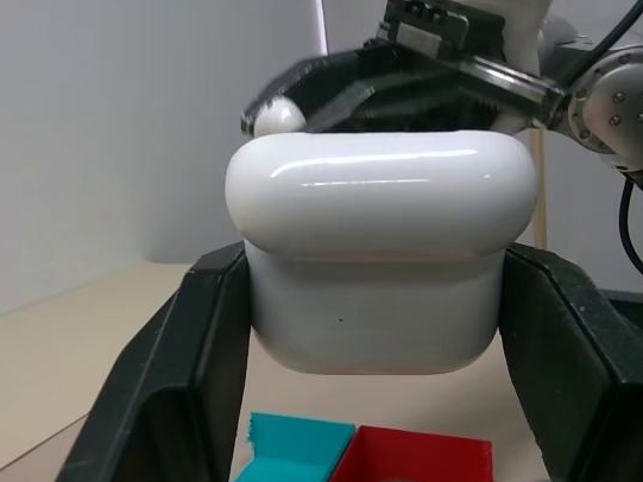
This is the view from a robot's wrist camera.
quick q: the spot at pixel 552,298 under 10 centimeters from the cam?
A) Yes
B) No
A
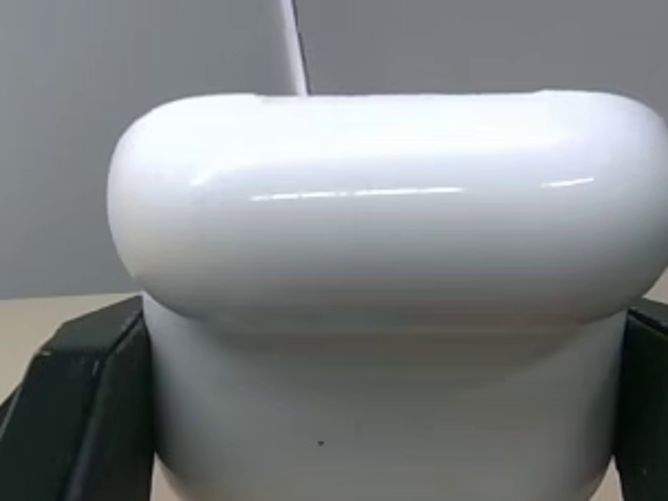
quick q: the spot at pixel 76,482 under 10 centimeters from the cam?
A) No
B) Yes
B
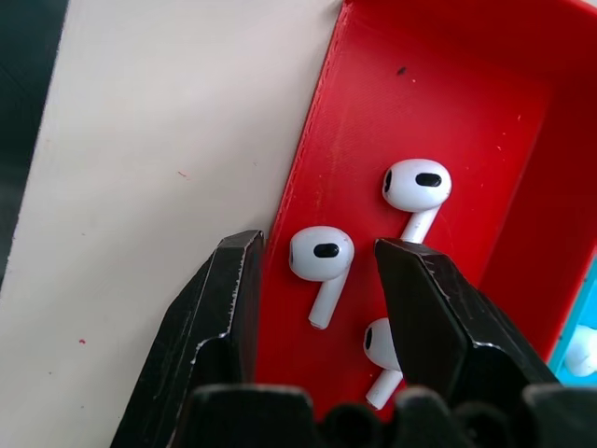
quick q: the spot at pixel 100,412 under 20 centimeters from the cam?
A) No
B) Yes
B
